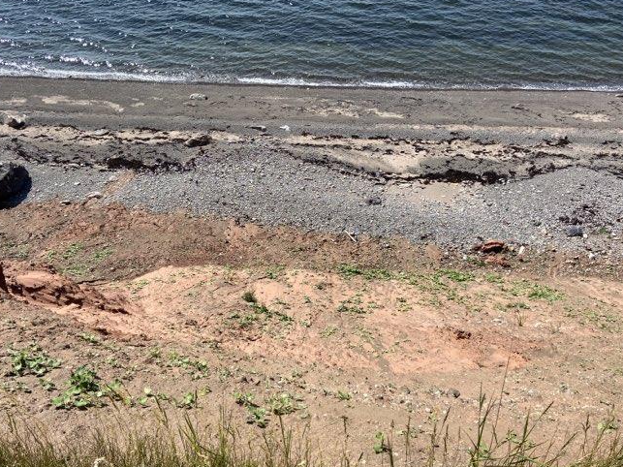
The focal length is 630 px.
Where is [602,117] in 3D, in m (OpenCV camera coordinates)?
(9.99, -3.98, 21.83)

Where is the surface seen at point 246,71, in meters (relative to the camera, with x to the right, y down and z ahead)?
(-2.53, -6.31, 24.29)

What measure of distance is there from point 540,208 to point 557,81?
10.5 meters

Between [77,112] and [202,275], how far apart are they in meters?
10.5

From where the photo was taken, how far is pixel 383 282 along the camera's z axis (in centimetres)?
1324

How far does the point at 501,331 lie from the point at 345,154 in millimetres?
8533

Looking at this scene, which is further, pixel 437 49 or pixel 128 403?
pixel 437 49

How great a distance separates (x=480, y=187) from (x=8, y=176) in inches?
490

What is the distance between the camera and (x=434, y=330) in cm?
1145

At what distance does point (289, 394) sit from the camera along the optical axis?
8.45 meters

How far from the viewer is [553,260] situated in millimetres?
14671

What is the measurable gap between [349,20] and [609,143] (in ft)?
40.0

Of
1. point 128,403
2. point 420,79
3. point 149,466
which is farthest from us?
point 420,79

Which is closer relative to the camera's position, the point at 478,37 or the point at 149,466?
the point at 149,466

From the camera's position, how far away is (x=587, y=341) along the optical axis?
37.2ft

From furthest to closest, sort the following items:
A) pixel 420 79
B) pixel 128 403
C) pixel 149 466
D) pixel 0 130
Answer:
pixel 420 79 → pixel 0 130 → pixel 128 403 → pixel 149 466

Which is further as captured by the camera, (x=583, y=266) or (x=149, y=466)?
(x=583, y=266)

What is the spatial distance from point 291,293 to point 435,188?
21.7 ft

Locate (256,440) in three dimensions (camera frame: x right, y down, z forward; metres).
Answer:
(-0.64, 2.40, 7.28)

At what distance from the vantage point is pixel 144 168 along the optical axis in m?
17.5

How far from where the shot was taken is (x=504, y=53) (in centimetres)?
2570

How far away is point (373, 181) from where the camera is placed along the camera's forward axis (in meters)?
17.3

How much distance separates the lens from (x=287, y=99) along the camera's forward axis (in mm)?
22030
